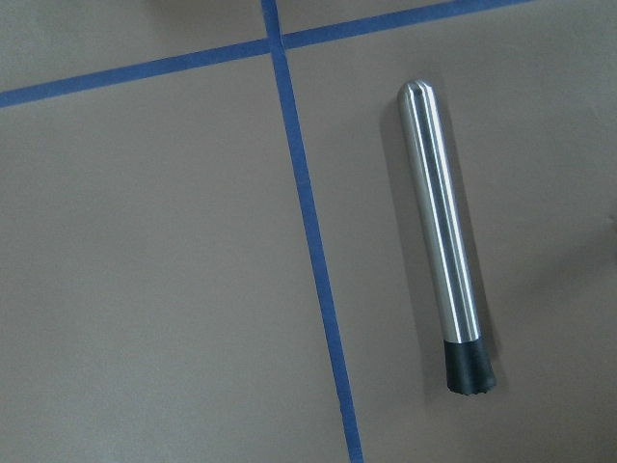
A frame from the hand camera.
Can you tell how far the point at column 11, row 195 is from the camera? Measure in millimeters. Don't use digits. Three hundred five millimetres
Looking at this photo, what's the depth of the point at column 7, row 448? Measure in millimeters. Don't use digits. Three hundred twenty-one millimetres
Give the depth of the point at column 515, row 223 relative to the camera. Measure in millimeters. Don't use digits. Three hundred nine millimetres
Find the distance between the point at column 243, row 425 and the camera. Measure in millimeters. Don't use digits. Three hundred twenty-one millimetres
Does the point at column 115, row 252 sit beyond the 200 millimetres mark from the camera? Yes
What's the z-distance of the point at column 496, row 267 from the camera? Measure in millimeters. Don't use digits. Three hundred eleven millimetres
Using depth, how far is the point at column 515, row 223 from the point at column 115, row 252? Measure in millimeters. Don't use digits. Two hundred seventy-six millimetres
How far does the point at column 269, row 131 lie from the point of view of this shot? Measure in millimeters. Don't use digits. Three hundred two millimetres
